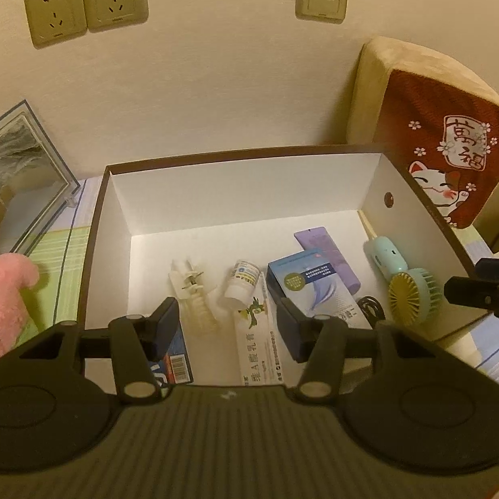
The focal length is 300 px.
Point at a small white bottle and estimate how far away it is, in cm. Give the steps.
Position in the image: (242, 284)
Opposite edges: (232, 311), (249, 262)
Size in pixels = sqrt((249 - 232)**2 + (311 - 262)**2) = 52 px
True size ~ 5.3 cm
Distance from the camera = focal length * true size / size in pixels = 300 * 5.3 / 52 = 30.6 cm
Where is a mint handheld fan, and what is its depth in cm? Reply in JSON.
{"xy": [401, 278], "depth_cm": 28.8}
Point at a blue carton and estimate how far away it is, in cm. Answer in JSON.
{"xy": [311, 286], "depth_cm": 29.4}
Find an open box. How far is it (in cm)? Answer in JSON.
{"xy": [236, 201], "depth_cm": 37.1}
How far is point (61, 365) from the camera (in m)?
0.064
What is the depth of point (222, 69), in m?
0.399
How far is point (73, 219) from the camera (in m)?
0.409
